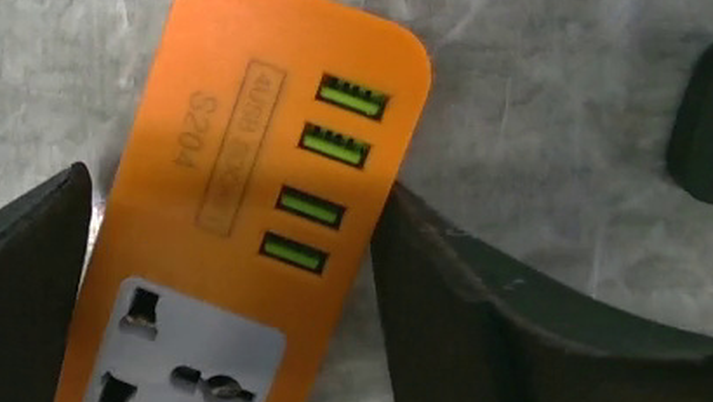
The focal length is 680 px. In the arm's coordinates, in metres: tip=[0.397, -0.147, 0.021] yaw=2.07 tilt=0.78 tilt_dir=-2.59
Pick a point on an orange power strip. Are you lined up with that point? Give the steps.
Orange power strip: at (280, 108)
Spot straight below the gripper: (229, 189)
Offset right in the image ≈ 0.011 m
Offset up in the image ≈ 0.020 m
Image right, in the arm's axes = (cos(yaw), sin(yaw)) = (cos(2.07), sin(2.07)) = (-0.479, 0.878)
Image up, in the arm's axes = (-sin(yaw), cos(yaw)) = (-0.878, -0.479)
Move = offset right × image right + offset up × image up = 0.011 × (-0.479, 0.878) + 0.020 × (-0.878, -0.479) = (-0.023, 0.000) m
Goal = tip + move = (0.397, -0.147) + (-0.023, 0.000) = (0.374, -0.147) m
Length of the move = √((-0.023)² + 0.000²) = 0.023 m
Lined up (within 0.02 m)? 0.023 ≥ 0.02, so no
